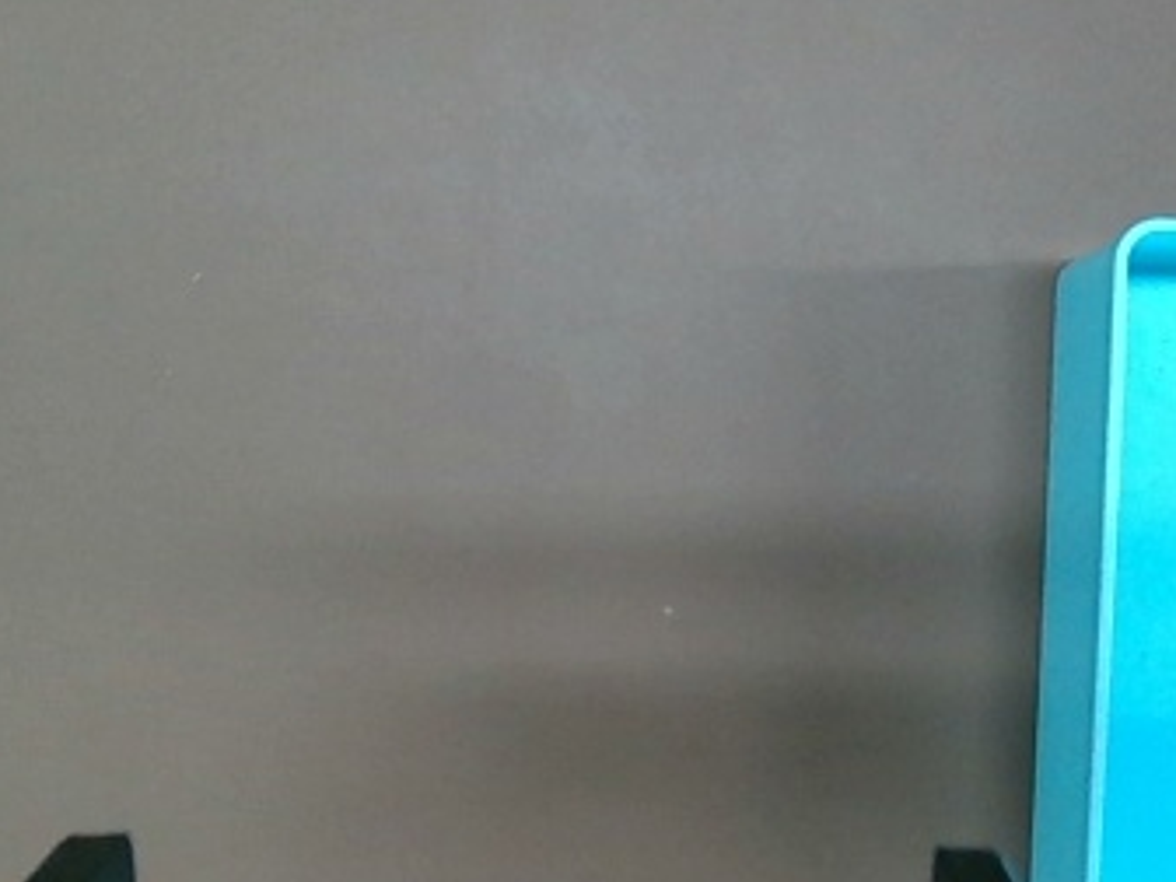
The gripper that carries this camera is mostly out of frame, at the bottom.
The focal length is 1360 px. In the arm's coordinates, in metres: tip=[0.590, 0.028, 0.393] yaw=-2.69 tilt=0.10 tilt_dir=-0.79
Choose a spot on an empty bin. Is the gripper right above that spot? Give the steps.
Empty bin: at (1065, 596)
Spot straight below the gripper: (632, 513)
Gap right in the image ≈ 0.166 m
Gap up in the image ≈ -0.029 m
Image right, in the arm's axes = (cos(yaw), sin(yaw)) = (cos(-2.69), sin(-2.69)) = (-0.900, -0.436)
Image up, in the arm's axes = (-sin(yaw), cos(yaw)) = (0.436, -0.900)
Move = gap right × image right + gap up × image up = 0.166 × (-0.900, -0.436) + (-0.029) × (0.436, -0.900) = (-0.162, -0.046) m
Goal = tip + move = (0.590, 0.028) + (-0.162, -0.046) = (0.428, -0.018) m
Distance to move = √((-0.162)² + (-0.046)²) = 0.168 m
Lined up (within 0.02 m)? 0.168 ≥ 0.02, so no
